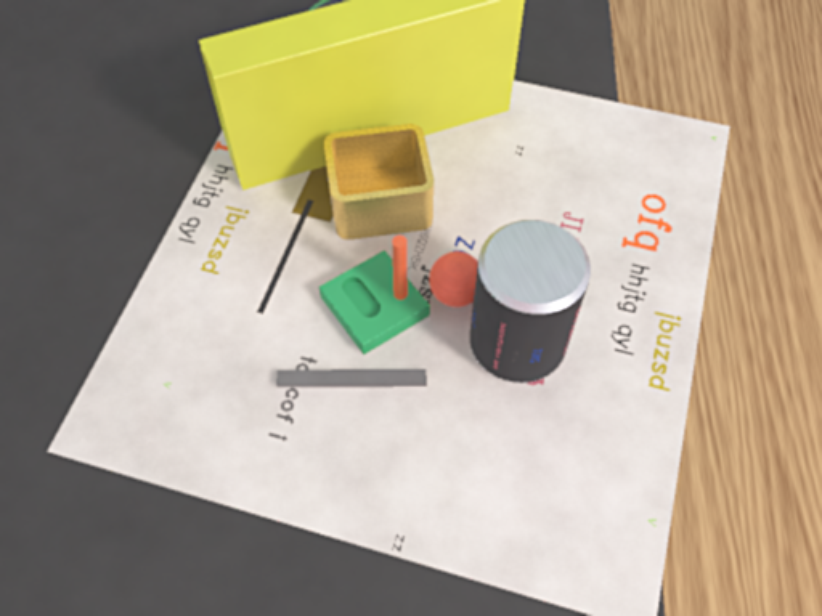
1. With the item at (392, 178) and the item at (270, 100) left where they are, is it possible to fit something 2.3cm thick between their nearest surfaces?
Nope
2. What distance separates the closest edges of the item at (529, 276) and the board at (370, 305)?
3.4cm
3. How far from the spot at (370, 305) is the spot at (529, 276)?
15.3cm
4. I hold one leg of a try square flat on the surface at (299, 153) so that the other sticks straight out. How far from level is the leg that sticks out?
0 deg
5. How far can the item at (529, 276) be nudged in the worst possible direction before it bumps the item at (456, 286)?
0.5cm
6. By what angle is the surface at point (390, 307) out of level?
1 deg
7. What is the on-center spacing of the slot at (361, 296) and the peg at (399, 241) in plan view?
3.0cm
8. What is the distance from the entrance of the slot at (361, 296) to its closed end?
0.7cm
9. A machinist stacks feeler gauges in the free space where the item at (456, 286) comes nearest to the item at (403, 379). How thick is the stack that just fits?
5.3cm
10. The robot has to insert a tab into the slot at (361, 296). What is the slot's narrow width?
1.7cm
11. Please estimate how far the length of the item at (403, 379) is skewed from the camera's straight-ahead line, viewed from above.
90 deg
